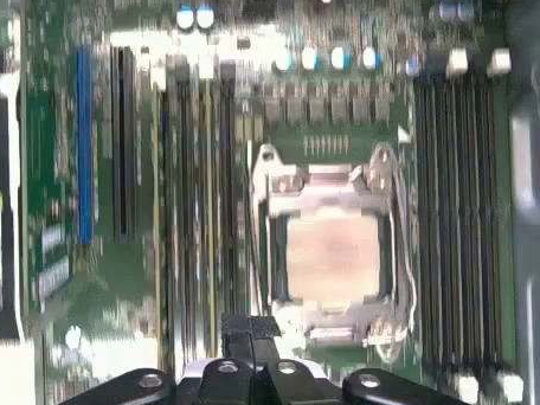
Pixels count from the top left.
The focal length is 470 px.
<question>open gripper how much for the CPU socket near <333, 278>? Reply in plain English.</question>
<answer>Approximately 7.3 cm.</answer>
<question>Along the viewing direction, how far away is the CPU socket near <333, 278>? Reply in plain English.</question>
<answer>It's 21.5 cm away.</answer>
